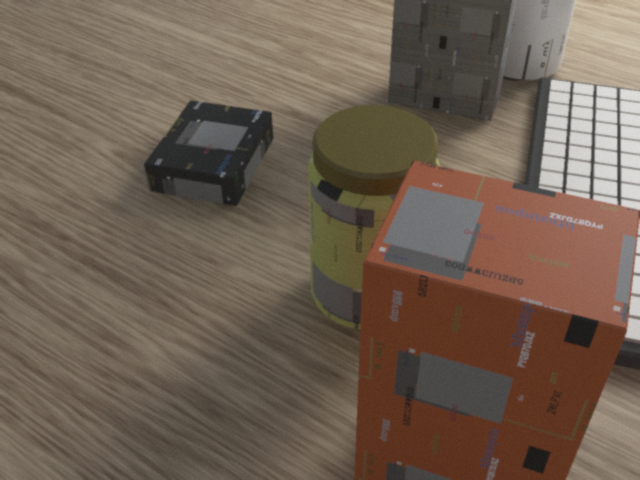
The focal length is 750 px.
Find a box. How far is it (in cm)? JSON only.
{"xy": [210, 152], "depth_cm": 55.8}
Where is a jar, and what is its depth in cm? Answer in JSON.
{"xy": [356, 195], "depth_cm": 39.4}
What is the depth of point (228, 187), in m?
0.543
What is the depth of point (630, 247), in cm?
27.7
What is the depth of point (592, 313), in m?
0.253
